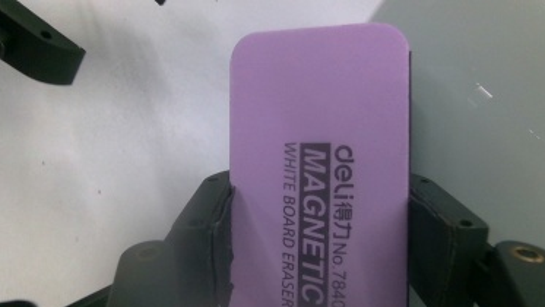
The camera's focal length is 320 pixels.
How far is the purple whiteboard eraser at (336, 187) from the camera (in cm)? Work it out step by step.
True size: about 4.3 cm
Opposite edges: (234, 186), (406, 188)
Size in pixels = sqrt((406 - 234)^2 + (188 - 186)^2) = 172 px
Depth = focal length * true size / size in pixels = 320 * 4.3 / 172 = 8.0 cm
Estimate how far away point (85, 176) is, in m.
0.159
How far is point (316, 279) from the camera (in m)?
0.078
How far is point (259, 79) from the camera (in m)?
0.082
